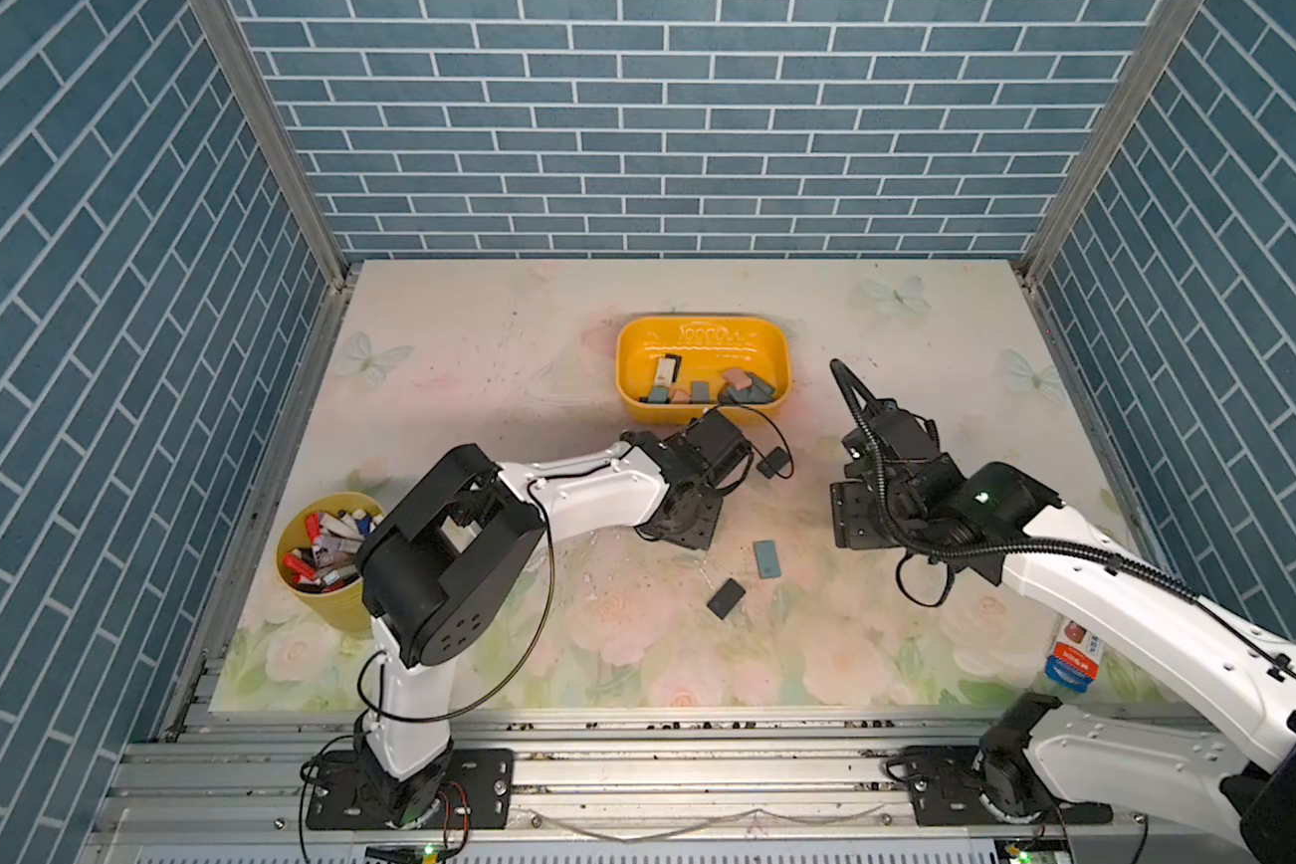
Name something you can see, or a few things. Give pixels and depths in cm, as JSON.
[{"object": "yellow plastic storage box", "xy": [710, 345], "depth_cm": 112.4}, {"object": "yellow cup of pens", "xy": [321, 561], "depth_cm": 78.1}, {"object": "black eraser", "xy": [777, 458], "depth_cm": 99.3}, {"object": "black eraser", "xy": [730, 594], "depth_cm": 88.3}, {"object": "teal eraser", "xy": [768, 566], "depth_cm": 90.1}]
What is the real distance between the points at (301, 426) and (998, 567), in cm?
92.7
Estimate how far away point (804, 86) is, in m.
1.008
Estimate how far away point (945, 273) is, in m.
1.249
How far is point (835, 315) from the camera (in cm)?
118.9
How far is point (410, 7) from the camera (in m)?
0.926
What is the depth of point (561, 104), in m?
1.031
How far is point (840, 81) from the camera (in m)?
1.008
